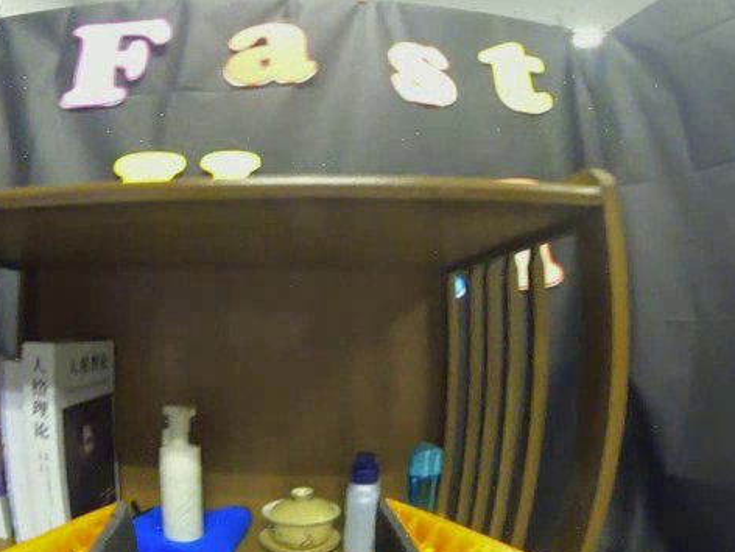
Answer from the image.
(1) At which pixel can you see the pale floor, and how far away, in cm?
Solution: Not visible
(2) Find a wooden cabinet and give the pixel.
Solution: (x=226, y=337)
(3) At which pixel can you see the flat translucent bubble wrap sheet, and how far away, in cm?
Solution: Not in view
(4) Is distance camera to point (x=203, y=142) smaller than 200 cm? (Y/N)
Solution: Y
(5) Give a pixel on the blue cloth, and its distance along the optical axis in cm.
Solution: (x=192, y=540), 45.0 cm
